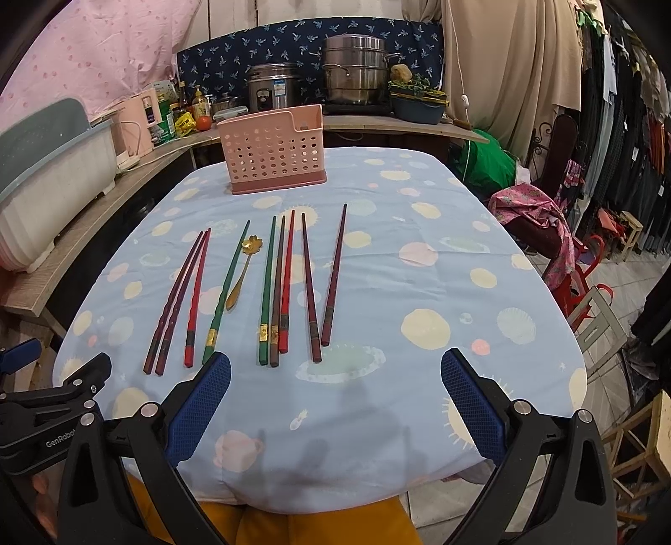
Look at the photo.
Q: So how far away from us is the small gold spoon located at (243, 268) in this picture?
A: Around 0.300 m.
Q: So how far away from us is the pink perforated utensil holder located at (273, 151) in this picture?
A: Around 0.403 m.
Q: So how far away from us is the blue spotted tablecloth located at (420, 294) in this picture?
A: Around 0.261 m.
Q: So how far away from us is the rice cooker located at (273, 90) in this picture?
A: Around 0.856 m.
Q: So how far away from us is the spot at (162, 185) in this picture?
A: Around 0.682 m.
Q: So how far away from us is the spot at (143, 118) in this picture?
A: Around 0.576 m.
